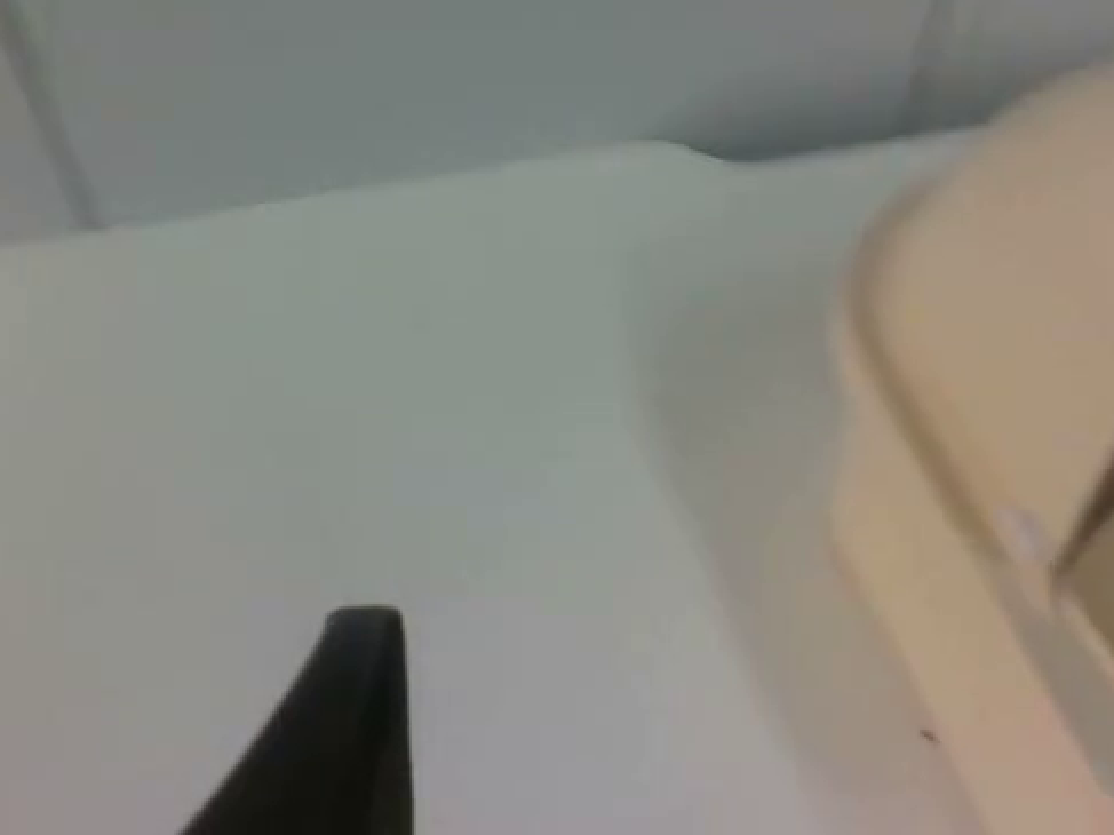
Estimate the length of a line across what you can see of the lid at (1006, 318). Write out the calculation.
Physical span ≈ 12.8 cm
Edges: (1006, 115), (1006, 554)
Span in pixels = 554 − 115 = 439 px
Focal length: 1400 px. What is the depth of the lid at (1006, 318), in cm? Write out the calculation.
Distance from the camera = focal length × physical span / span in pixels = 1400 × 12.8 / 439 = 40.8 cm
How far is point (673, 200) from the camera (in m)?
0.660
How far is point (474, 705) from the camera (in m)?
0.510
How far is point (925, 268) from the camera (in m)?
0.431
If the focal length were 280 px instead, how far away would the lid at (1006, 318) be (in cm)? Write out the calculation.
Distance from the camera = focal length × physical span / span in pixels = 280 × 12.8 / 439 = 8.2 cm
